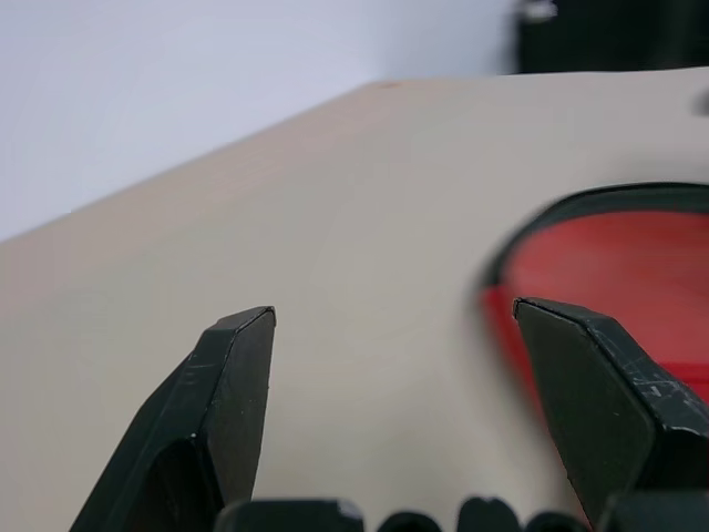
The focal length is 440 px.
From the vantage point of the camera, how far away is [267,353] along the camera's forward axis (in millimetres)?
98

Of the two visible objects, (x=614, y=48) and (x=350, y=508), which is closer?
(x=350, y=508)

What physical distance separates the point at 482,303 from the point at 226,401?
186 millimetres

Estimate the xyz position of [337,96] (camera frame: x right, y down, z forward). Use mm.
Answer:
(-35, -287, 721)

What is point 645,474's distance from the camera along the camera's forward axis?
0.200 ft

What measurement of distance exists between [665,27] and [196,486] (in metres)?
1.079

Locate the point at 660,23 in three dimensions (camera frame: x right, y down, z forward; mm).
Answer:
(572, -465, 812)

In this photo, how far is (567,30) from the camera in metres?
0.889

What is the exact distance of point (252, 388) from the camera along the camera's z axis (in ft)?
0.273

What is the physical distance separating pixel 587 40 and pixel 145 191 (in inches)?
35.05

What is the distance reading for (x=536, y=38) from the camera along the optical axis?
939mm

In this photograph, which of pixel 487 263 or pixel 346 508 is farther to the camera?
pixel 487 263

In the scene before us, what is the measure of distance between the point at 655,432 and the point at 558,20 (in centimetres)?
106.3

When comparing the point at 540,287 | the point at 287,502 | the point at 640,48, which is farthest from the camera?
the point at 640,48

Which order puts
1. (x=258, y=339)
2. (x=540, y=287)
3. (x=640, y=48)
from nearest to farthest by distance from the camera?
(x=258, y=339)
(x=540, y=287)
(x=640, y=48)

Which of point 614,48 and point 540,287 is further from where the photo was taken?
point 614,48

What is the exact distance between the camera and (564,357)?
0.081 meters

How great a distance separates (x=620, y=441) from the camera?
65 mm

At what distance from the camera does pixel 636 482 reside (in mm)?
62

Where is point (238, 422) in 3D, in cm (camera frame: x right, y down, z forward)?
(-2.0, 2.6, 7.2)

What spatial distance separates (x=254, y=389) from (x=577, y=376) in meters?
0.060

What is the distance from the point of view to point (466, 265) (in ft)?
0.856

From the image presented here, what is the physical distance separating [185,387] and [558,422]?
6.8 centimetres
